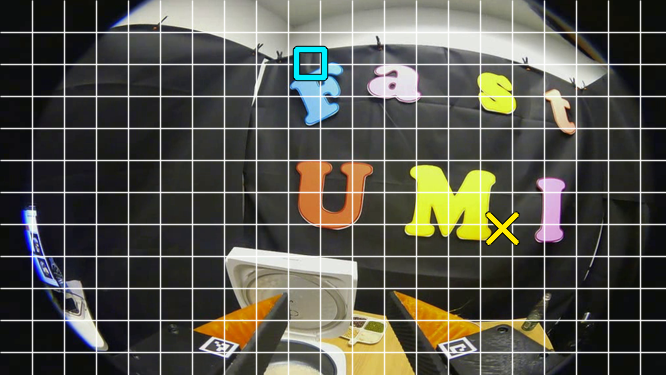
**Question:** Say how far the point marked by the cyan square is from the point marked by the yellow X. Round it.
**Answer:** The distance separating the point marked by the cyan square and the point marked by the yellow X is roughly 112 centimetres.

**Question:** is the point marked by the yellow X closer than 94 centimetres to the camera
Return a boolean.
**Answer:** true

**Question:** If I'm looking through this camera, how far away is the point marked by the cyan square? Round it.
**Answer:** The range from the camera to the point marked by the cyan square is 83 centimetres.

